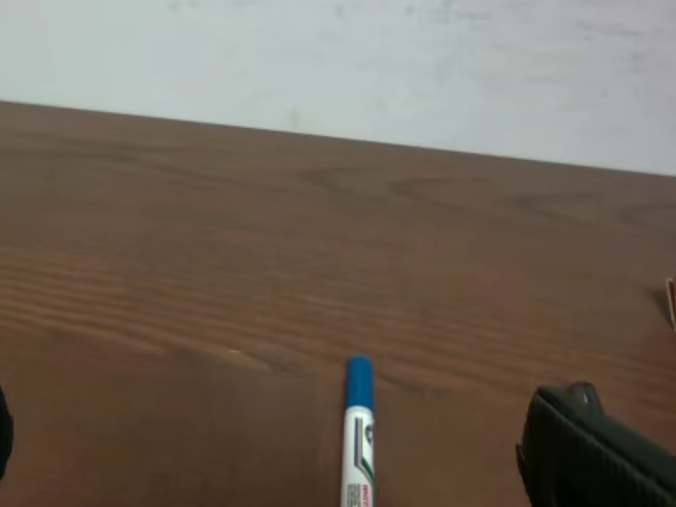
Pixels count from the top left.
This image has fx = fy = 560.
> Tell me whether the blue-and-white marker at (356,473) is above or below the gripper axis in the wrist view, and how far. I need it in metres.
down by 0.142 m
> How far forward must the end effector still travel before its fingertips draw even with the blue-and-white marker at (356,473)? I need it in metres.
0.104 m
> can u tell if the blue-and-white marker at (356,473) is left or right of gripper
right
